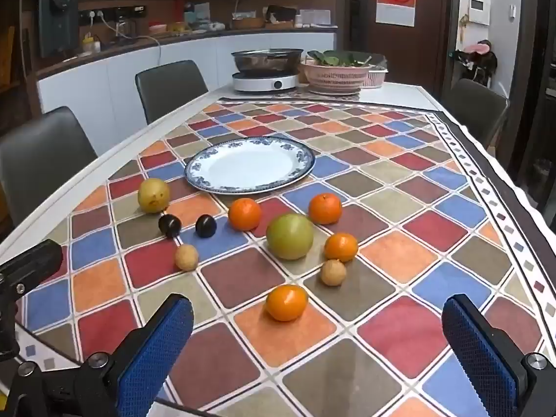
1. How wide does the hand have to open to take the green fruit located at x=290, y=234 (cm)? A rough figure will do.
approx. 5 cm
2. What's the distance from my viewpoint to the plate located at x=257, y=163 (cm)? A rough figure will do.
approx. 50 cm
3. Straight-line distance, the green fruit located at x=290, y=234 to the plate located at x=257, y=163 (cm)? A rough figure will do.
approx. 25 cm
